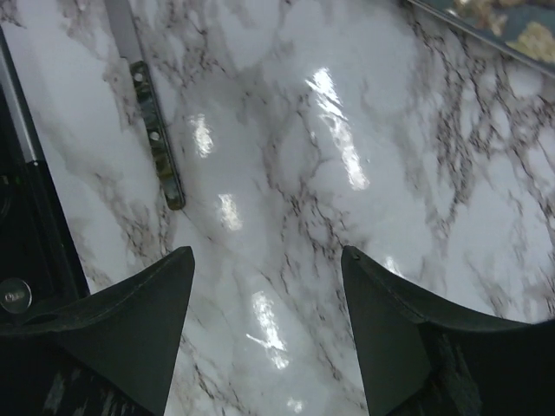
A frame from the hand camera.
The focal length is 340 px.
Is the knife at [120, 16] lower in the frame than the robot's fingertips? No.
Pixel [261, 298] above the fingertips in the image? No.
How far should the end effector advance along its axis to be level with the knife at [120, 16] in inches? 8.1 in from the fingertips.
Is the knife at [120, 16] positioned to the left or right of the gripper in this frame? Should be left.
